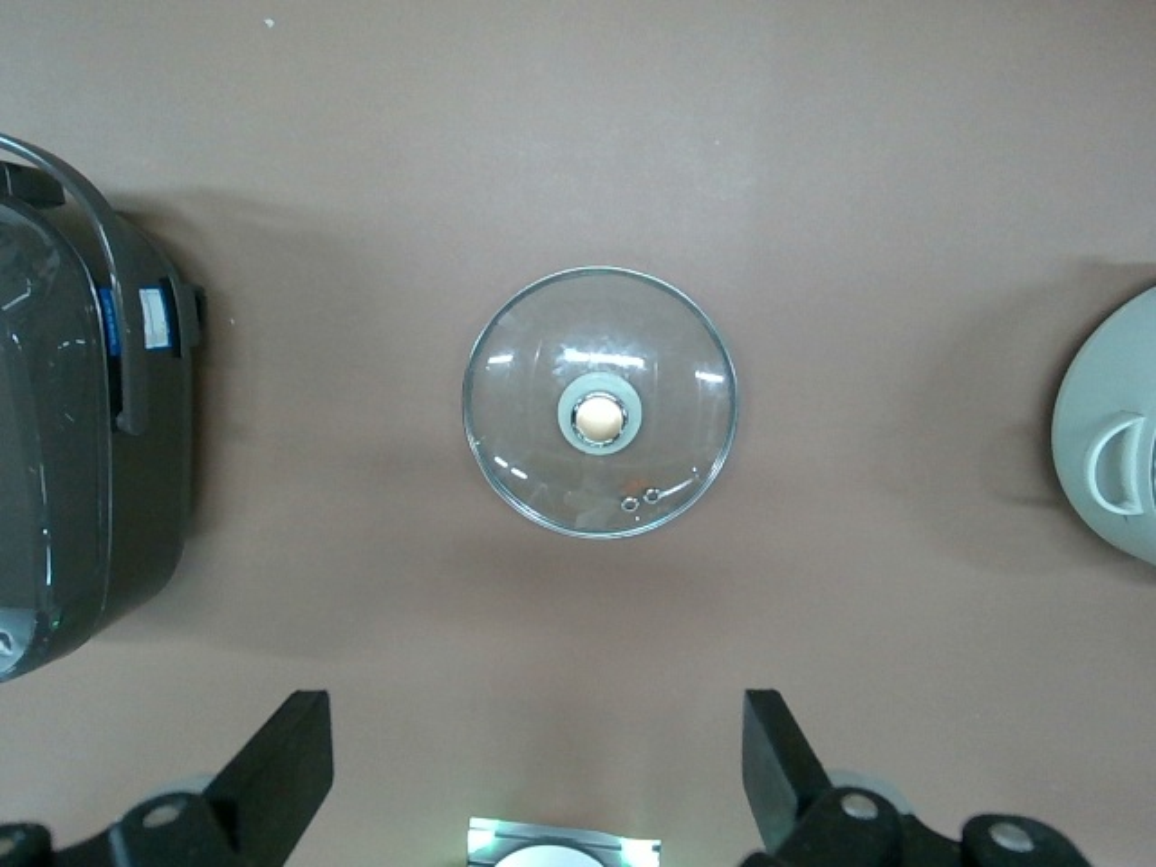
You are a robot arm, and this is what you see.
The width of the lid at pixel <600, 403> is 24cm.
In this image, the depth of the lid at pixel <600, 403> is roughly 57cm.
